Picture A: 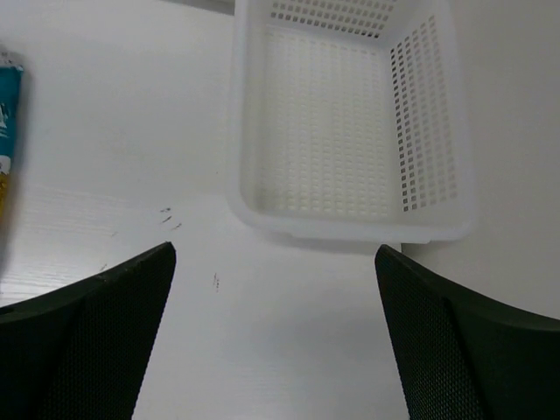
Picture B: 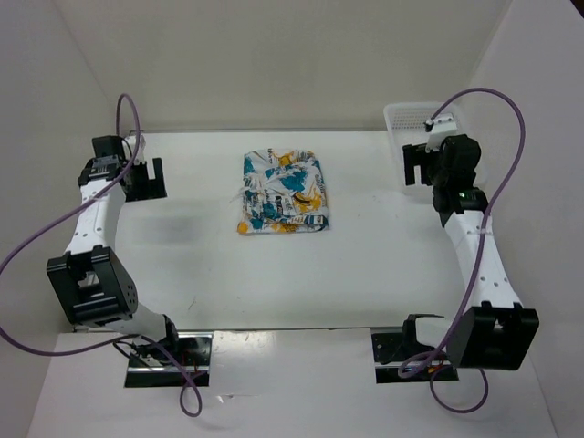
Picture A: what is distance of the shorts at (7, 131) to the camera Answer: In camera coordinates, the shorts at (7, 131) have a depth of 345 millimeters.
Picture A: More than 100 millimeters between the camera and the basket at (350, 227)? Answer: Yep
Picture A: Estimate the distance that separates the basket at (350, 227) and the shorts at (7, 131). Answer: The distance from the basket at (350, 227) to the shorts at (7, 131) is 357 millimeters.
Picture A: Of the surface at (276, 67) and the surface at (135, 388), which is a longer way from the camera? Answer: Comparing the surface at (276, 67) with the surface at (135, 388), the object at greater depth is the surface at (276, 67).
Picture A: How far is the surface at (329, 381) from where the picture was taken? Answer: The distance from the camera to the surface at (329, 381) comes out to 380 millimeters.
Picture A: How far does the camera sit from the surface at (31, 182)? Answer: From the lens, the surface at (31, 182) is about 357 millimeters away.
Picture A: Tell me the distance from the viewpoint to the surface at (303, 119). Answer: The image puts the surface at (303, 119) at a depth of 450 millimeters.
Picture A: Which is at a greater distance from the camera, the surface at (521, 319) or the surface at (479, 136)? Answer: Between the surface at (521, 319) and the surface at (479, 136), the greater distance from the camera belongs to the surface at (479, 136).
